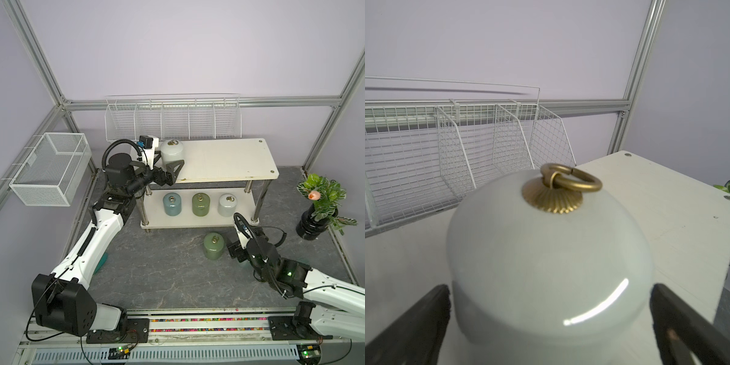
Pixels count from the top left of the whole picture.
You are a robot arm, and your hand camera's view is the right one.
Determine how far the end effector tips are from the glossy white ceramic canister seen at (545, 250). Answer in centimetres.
4.9
